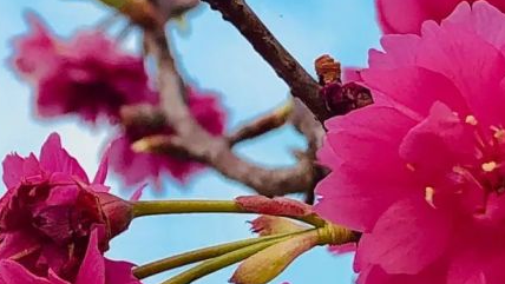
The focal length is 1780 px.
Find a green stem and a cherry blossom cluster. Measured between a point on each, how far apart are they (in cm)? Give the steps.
Green stem: pixel (227, 211), depth ≈ 19.9 cm
Cherry blossom cluster: pixel (420, 219), depth ≈ 18.4 cm
Gap in the image plane ≈ 2.1 cm
Depth gap = 19.9 - 18.4 = 1.5 cm
Straight-line distance = √(gap in the image plane² + depth gap²) = √(2.1² + 1.5²) = 2.6 cm
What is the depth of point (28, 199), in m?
0.18
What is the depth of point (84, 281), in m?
0.18
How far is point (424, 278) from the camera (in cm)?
18.5
